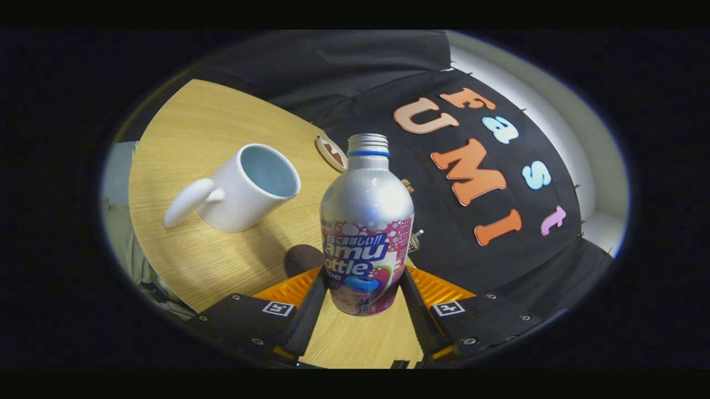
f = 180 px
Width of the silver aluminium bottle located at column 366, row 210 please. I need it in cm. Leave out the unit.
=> 6
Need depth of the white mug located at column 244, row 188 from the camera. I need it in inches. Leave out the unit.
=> 5
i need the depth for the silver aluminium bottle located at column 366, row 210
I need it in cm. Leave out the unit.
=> 10
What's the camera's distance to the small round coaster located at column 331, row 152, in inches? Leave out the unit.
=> 25
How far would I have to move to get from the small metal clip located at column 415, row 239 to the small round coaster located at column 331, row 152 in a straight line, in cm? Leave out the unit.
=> 49
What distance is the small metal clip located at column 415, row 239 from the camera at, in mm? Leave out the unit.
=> 652
